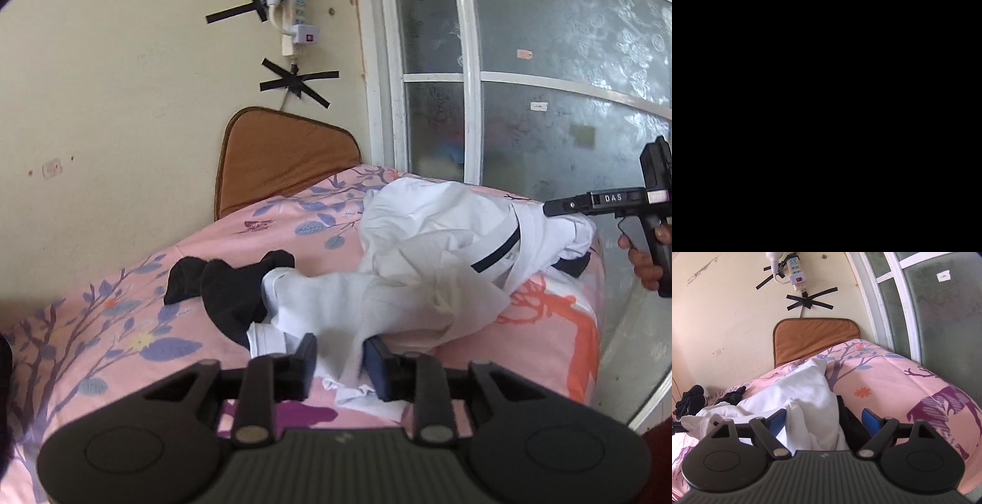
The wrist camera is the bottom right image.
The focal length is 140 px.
Depth estimate for the brown cushion at (815,337), please.
A. 307 mm
B. 156 mm
C. 604 mm
C.
What's the camera depth reading for the point at (707,376)?
A. 606 mm
B. 2132 mm
C. 1136 mm
D. 3999 mm
A.
delta depth the point at (789,254) vs the point at (929,366)?
A. 53 mm
B. 75 mm
C. 148 mm
D. 105 mm
B.
Give me the depth of the point at (753,343).
A. 591 mm
B. 840 mm
A.
